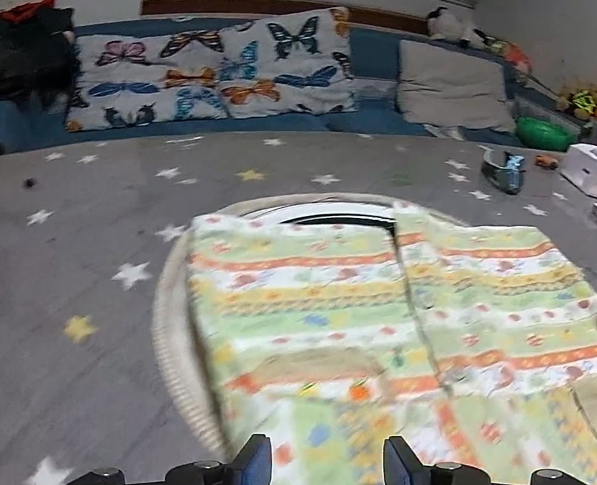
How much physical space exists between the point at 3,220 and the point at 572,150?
73.8 centimetres

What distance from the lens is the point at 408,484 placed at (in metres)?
0.097

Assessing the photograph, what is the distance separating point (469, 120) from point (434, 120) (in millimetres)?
176

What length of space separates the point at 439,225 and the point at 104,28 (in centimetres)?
180.1

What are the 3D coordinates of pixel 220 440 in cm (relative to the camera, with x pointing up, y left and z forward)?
(-9.3, 3.8, 20.3)

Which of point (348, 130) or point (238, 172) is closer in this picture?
point (238, 172)

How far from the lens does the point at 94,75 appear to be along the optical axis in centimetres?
159.3

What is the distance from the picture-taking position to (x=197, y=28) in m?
1.735

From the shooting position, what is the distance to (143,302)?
0.283 meters

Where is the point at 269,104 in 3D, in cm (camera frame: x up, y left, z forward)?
(55.3, 11.7, 178.5)

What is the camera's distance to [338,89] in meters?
1.919

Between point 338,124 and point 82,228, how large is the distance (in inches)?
60.56

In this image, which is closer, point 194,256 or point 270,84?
point 194,256

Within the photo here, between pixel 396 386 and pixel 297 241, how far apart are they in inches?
6.08

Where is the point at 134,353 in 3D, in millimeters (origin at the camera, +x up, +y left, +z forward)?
(-60, 94, 246)

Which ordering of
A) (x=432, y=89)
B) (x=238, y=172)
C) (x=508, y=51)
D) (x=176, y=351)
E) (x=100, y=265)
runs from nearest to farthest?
1. (x=176, y=351)
2. (x=100, y=265)
3. (x=238, y=172)
4. (x=432, y=89)
5. (x=508, y=51)

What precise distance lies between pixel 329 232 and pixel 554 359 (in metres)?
0.201

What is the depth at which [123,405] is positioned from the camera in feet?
0.701

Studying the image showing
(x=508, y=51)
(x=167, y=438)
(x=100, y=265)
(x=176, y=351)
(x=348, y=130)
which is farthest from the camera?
(x=508, y=51)

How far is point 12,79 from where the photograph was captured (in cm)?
116.9

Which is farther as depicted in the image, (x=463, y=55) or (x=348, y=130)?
(x=463, y=55)

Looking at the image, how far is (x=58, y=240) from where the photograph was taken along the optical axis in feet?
1.111

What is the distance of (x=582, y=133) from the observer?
5.883 ft
